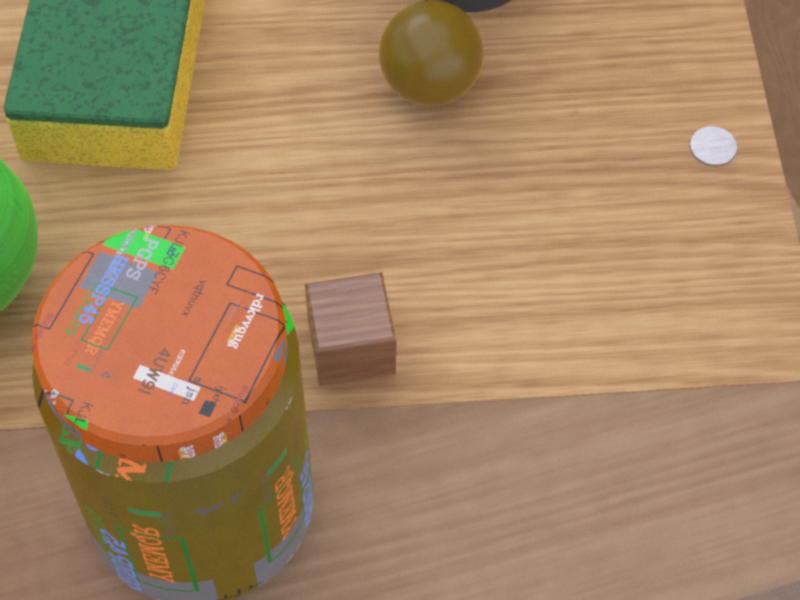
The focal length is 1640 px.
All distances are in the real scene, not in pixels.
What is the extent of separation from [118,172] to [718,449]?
0.262 m

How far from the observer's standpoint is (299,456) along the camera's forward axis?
52.9 centimetres

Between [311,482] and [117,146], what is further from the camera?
[117,146]

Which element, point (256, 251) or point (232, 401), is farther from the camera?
point (256, 251)

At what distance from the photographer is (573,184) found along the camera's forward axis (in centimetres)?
66.2

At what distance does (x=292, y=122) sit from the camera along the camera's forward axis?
67.7 centimetres

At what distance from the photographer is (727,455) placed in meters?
0.603

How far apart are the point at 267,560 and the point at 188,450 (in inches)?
3.92

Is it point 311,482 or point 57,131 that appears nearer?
point 311,482

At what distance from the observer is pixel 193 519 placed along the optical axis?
50.2cm

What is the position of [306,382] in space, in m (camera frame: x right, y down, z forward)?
(-0.035, 0.031, 0.616)

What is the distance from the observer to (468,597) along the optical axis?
1.885ft

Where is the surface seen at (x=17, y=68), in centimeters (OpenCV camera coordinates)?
(-15.1, -9.1, 64.7)

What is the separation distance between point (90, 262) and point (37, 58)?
0.613 feet

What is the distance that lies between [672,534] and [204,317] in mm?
203

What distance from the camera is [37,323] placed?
1.577 ft

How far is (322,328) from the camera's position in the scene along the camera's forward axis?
0.594 m

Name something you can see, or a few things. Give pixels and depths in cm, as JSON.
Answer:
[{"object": "ball", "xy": [431, 53], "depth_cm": 64.8}, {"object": "jar", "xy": [177, 410], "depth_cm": 46.6}]
